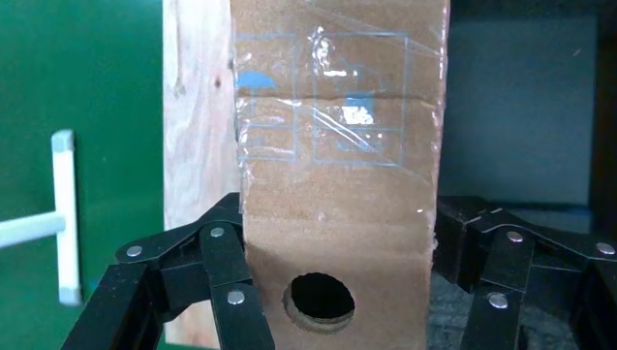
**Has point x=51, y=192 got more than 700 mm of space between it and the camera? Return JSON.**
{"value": false}

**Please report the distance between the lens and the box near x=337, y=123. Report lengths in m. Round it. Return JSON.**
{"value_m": 0.12}

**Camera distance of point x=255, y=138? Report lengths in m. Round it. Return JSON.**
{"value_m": 0.12}

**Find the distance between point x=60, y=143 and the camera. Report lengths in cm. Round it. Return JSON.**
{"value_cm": 46}

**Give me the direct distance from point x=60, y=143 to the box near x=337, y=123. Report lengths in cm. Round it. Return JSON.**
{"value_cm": 45}

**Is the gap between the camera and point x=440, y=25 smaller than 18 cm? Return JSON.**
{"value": true}

